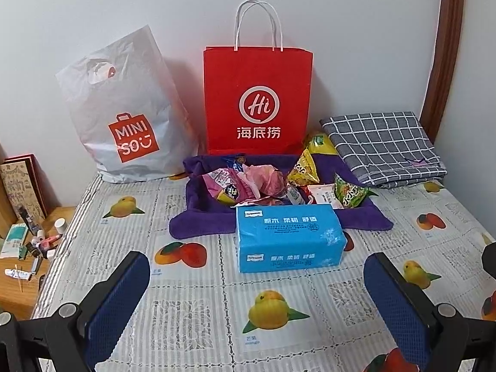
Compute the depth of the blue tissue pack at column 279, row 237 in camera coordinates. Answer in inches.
Approximately 13.8 inches
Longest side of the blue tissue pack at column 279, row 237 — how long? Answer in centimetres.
Approximately 15.1 centimetres
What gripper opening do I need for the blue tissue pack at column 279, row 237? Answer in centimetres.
Approximately 9.8 centimetres
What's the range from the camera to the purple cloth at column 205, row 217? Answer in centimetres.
Approximately 41.7 centimetres
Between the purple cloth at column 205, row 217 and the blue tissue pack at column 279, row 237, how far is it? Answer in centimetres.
Approximately 13.1 centimetres
